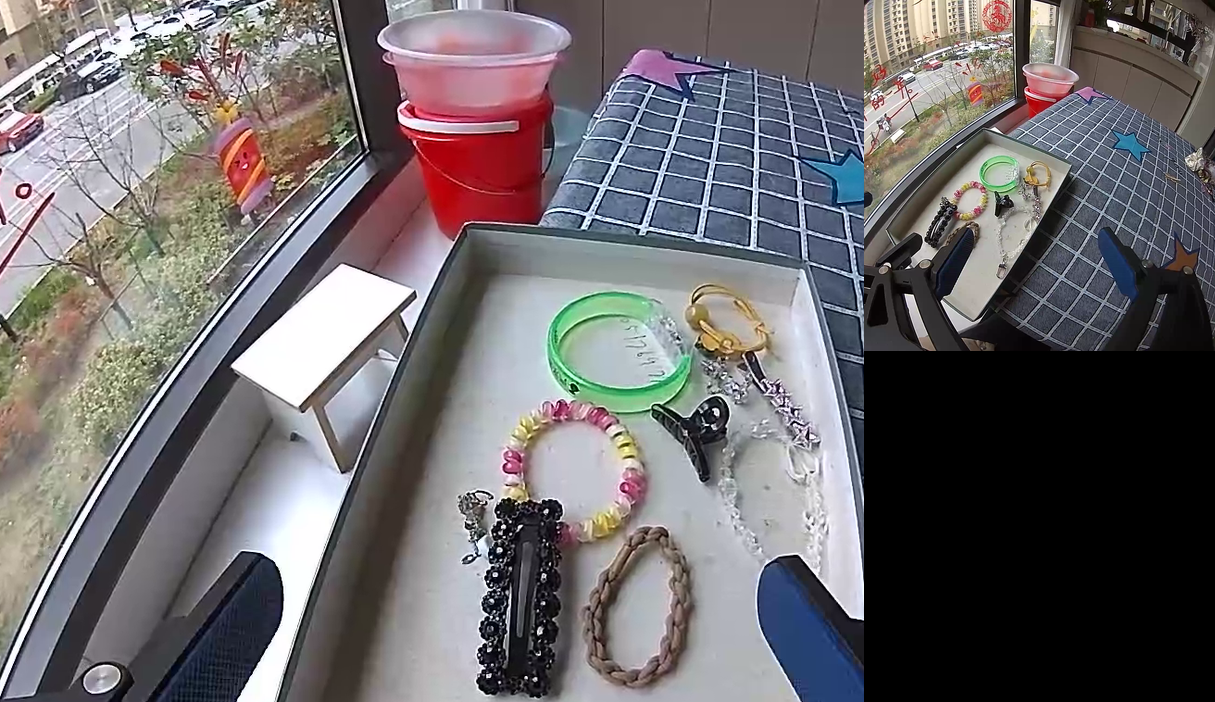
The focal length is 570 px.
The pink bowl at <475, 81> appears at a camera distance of 39 in.
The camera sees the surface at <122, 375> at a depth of 31 in.
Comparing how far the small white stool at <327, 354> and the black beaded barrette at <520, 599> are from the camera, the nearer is the black beaded barrette.
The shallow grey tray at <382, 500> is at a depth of 10 in.
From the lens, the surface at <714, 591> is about 8 in away.
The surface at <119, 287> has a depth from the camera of 30 in.
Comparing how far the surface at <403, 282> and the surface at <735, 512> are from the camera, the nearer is the surface at <735, 512>.
